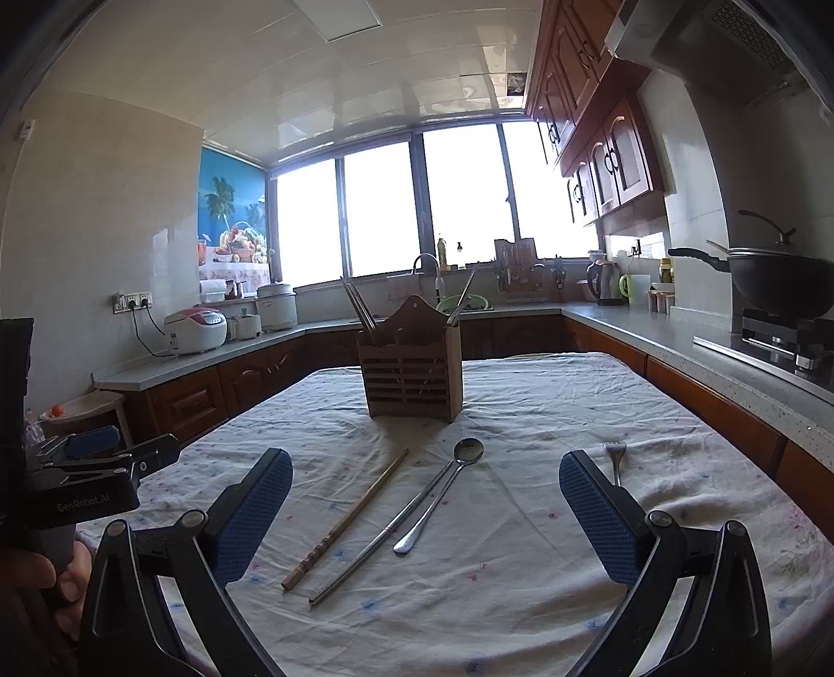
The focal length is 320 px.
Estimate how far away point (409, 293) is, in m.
2.223
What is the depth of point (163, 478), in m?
0.313
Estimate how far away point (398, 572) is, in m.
0.197
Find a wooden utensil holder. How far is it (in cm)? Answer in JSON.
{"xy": [412, 373], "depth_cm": 47.9}
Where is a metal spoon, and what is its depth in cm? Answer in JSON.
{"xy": [468, 450], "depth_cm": 35.7}
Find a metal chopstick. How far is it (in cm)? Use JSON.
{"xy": [383, 537], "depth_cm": 23.6}
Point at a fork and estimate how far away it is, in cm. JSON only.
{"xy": [615, 459], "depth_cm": 28.8}
